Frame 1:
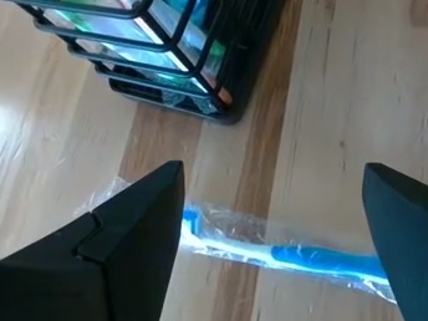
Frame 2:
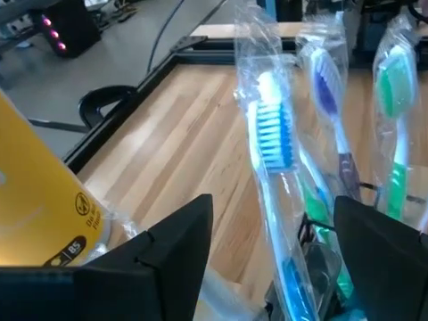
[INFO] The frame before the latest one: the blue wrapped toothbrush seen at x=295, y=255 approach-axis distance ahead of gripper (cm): 4.6
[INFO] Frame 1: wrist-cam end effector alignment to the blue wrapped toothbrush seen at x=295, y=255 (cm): right: 1.6 and down: 6.0
